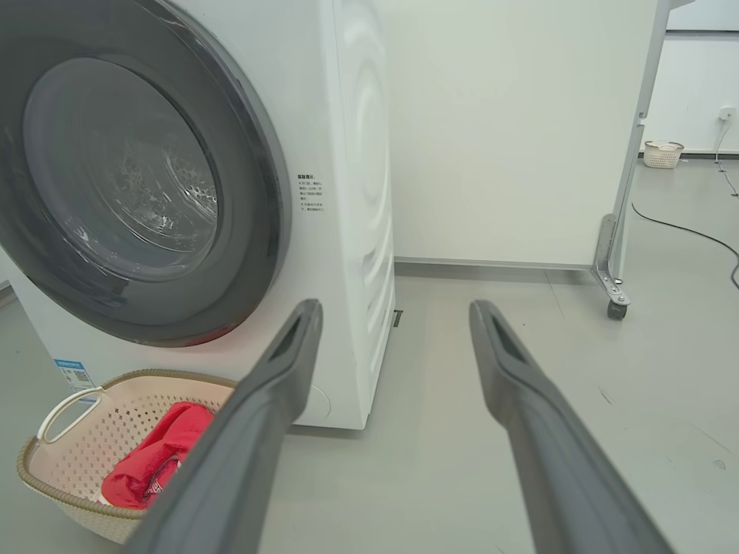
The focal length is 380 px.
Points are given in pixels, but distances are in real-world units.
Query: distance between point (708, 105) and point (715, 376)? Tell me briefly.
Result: About 2629 mm apart.
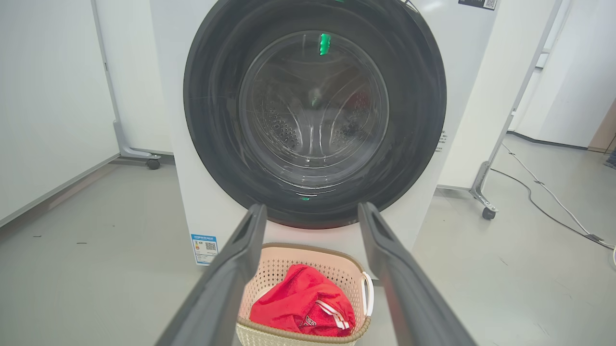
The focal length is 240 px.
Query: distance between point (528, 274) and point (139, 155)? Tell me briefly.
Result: About 1620 mm apart.
